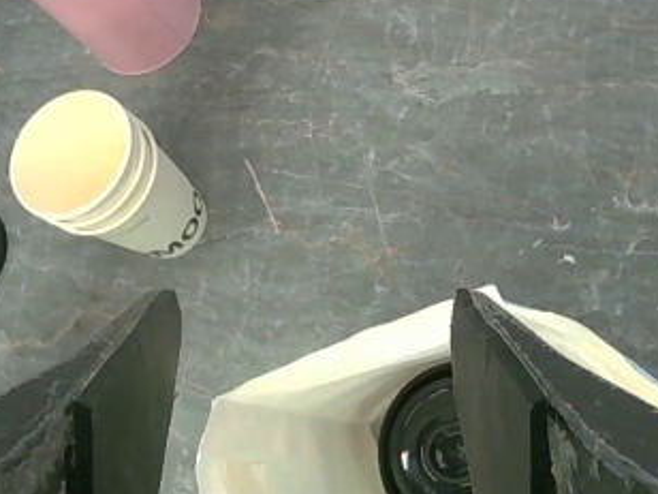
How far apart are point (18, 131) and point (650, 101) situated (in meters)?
0.525

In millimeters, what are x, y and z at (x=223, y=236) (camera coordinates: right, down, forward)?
(-81, -9, 643)

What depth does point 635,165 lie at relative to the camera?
1.852 feet

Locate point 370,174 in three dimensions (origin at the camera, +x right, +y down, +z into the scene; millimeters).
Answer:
(31, -55, 621)

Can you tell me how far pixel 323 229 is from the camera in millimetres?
619

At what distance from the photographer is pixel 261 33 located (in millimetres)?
686

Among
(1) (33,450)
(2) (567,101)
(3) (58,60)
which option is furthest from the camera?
(3) (58,60)

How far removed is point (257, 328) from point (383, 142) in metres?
0.166

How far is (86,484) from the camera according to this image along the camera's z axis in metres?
0.092

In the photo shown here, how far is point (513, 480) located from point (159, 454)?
5.7cm

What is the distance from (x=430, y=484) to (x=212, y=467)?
0.430 ft

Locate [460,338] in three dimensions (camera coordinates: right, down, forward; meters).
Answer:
(0.022, 0.015, 0.139)

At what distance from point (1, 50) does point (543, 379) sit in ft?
2.534

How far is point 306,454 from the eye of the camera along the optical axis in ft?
1.302

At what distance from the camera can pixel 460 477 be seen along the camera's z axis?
15.86 inches

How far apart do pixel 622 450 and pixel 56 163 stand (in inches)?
19.72

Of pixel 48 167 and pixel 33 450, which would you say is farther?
pixel 48 167

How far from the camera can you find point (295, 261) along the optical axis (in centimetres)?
61.8

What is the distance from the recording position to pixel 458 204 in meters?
0.595

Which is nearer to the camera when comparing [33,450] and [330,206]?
[33,450]

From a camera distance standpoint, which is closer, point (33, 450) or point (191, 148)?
point (33, 450)

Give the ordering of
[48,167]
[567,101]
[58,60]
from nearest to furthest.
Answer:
[48,167] < [567,101] < [58,60]

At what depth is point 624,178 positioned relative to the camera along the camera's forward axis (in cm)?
56.4
